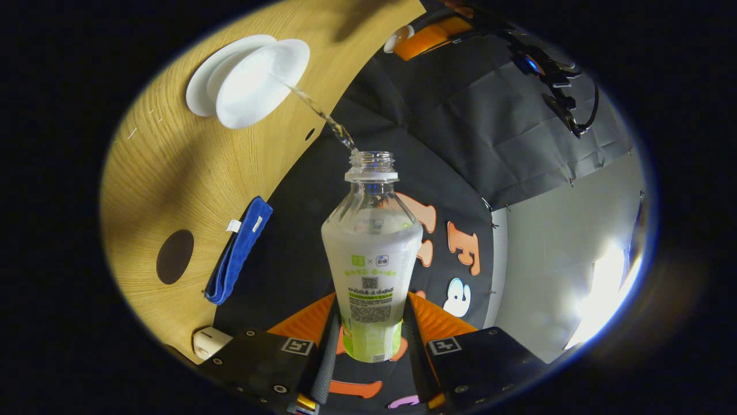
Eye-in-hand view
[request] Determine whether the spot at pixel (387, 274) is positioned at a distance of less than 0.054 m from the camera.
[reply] Nope.
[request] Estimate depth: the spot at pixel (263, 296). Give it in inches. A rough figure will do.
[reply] 15 in.
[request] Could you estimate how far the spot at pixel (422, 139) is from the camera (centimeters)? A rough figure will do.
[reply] 82 cm.
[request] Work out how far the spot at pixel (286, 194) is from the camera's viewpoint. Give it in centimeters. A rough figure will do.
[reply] 53 cm.
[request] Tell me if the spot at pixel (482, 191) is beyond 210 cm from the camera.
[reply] Nope.
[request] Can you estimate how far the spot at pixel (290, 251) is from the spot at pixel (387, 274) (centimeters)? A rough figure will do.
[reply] 45 cm.
